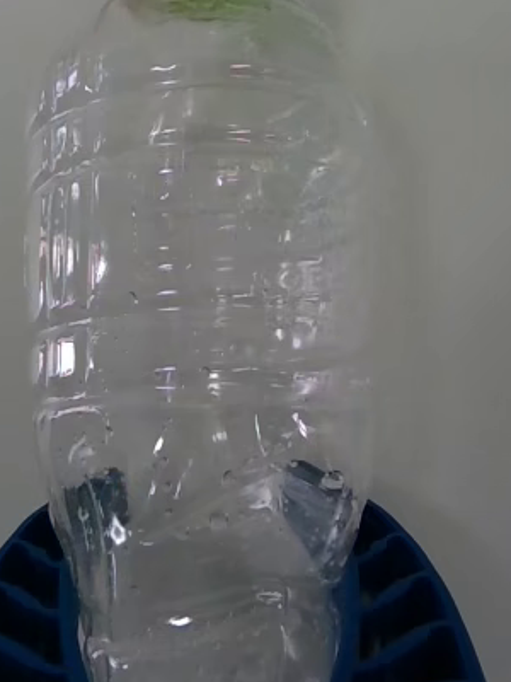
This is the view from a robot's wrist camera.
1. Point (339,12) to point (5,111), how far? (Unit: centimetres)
About 10 centimetres apart.
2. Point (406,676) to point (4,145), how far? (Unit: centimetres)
About 16 centimetres apart.
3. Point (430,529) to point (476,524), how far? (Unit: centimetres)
About 1 centimetre apart.
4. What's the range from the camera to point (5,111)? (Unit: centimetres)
Somewhere near 19 centimetres.
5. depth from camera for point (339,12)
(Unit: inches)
Its depth is about 7 inches.
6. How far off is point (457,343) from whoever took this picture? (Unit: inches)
6 inches, roughly.
